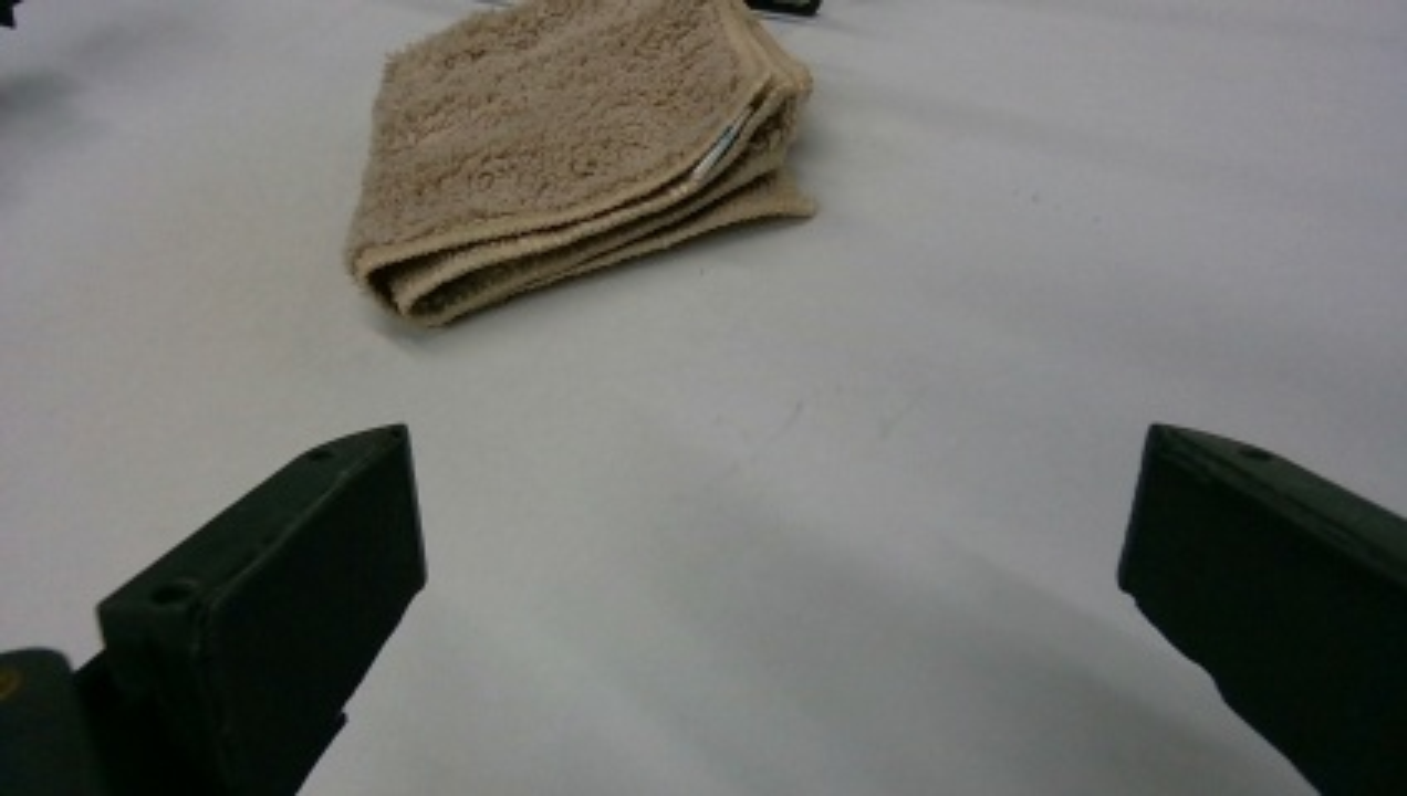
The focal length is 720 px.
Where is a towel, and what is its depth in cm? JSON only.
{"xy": [572, 140], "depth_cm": 20.0}
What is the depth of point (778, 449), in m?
0.150
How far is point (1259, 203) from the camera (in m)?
0.158
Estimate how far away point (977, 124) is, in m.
0.194
